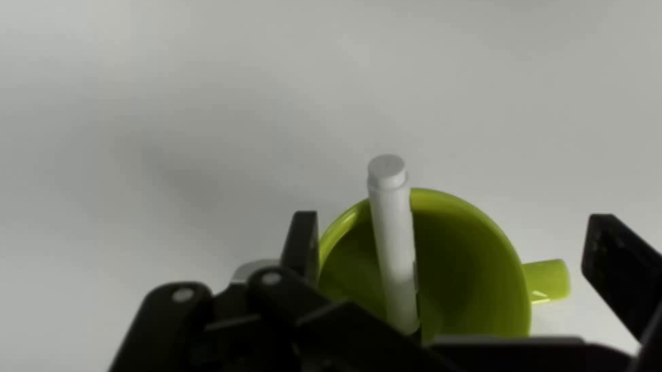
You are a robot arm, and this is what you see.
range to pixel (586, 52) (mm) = 319
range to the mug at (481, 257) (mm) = 204
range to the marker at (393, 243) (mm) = 191
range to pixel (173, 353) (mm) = 93
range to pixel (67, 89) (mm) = 285
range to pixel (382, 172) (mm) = 173
